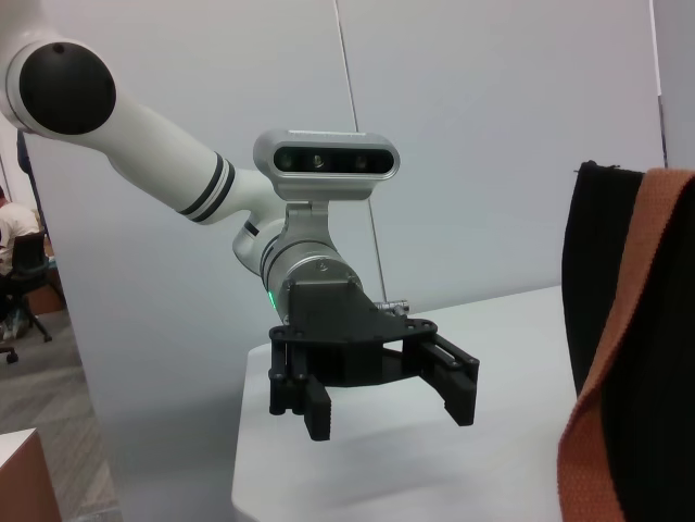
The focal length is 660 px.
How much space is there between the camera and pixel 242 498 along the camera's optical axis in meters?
0.448

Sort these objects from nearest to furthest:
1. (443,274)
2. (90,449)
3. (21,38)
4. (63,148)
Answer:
(21,38) → (63,148) → (443,274) → (90,449)

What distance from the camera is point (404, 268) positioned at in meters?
0.868

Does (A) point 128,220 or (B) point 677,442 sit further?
(A) point 128,220

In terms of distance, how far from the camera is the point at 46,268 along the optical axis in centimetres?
473.7

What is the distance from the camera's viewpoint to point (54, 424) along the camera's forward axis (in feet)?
9.372

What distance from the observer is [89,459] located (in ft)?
7.990

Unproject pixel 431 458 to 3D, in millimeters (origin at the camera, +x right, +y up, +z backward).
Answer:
(54, -138, -465)

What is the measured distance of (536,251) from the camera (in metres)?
0.898

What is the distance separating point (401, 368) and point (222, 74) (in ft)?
1.698

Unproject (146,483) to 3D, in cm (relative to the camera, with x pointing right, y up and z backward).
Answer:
(-26.7, -28.2, -84.7)

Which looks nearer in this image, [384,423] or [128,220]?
[384,423]

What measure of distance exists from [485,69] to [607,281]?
589mm

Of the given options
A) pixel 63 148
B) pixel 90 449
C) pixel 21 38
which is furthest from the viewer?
pixel 90 449

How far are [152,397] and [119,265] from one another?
17.1 centimetres

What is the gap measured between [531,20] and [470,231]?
0.277 meters

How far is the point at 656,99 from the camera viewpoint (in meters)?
0.893

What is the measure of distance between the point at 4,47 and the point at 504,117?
604 millimetres

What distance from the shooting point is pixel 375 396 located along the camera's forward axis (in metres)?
0.594

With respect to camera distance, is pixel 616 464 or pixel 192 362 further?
pixel 192 362

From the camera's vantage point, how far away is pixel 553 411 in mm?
508

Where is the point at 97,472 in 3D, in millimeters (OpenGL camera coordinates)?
(-900, -733, -2320)

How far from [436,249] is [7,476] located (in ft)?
3.056
